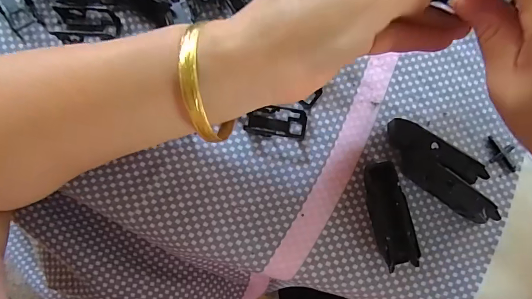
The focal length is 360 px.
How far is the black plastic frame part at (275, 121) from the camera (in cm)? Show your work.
Endpoints: (246, 118), (307, 124)
Physical span ≈ 4.0 cm
Span in the image = √((307 - 246)² + (124 - 118)²) = 61 px
Distance = focal length × physical span / span in the image = 360 × 4.0 / 61 = 23.6 cm
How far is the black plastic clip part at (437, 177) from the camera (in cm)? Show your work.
Endpoints: (386, 131), (498, 208)
Physical span ≈ 8.6 cm
Span in the image = √((498 - 386)² + (208 - 131)²) = 136 px
Distance = focal length × physical span / span in the image = 360 × 8.6 / 136 = 22.8 cm
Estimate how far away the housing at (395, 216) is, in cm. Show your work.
Endpoints: (375, 162), (402, 264)
Physical span ≈ 6.7 cm
Span in the image = √((402 - 375)² + (264 - 162)²) = 106 px
Distance = focal length × physical span / span in the image = 360 × 6.7 / 106 = 22.8 cm
